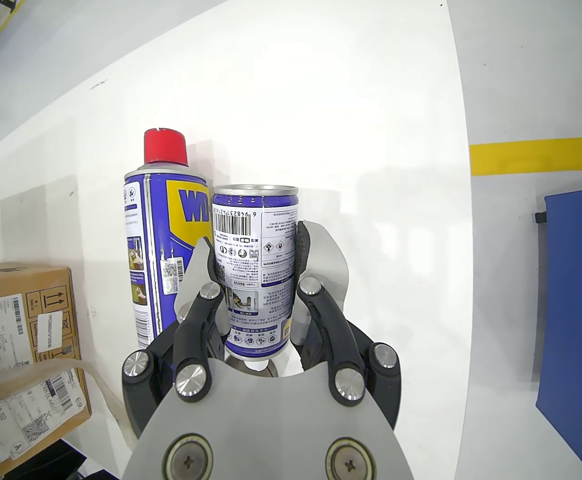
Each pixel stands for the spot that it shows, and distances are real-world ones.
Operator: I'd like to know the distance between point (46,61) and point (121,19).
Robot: Best guess: 87.1 cm.
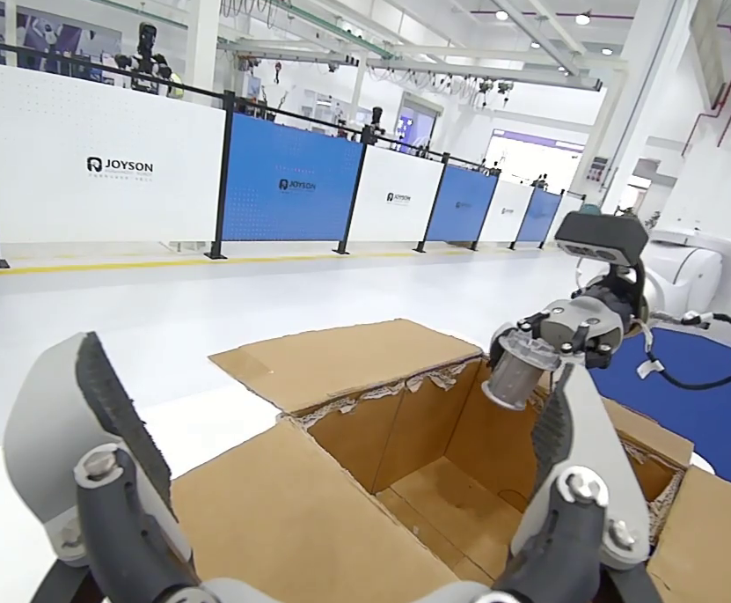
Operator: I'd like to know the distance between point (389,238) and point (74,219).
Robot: Best guess: 311.2 cm.
